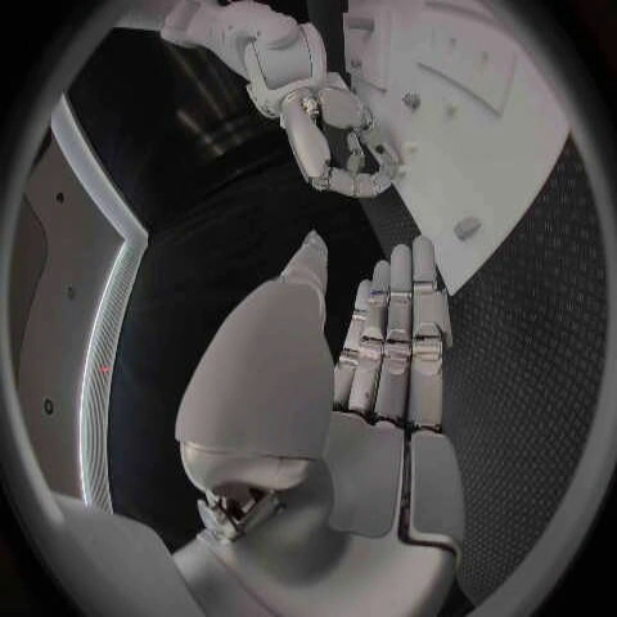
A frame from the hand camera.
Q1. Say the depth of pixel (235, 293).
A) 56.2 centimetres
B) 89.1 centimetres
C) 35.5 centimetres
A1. B)

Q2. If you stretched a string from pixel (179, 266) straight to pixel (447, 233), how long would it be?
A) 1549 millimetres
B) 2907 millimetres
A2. A)

